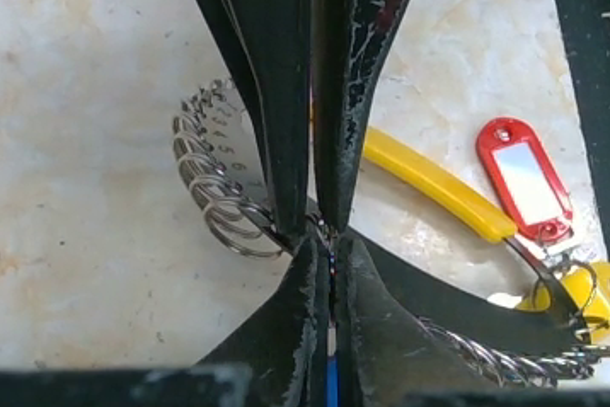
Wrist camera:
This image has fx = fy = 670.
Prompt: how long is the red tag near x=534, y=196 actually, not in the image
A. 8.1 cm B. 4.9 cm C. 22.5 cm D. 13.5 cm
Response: B. 4.9 cm

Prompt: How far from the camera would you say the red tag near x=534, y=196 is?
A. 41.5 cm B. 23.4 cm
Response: B. 23.4 cm

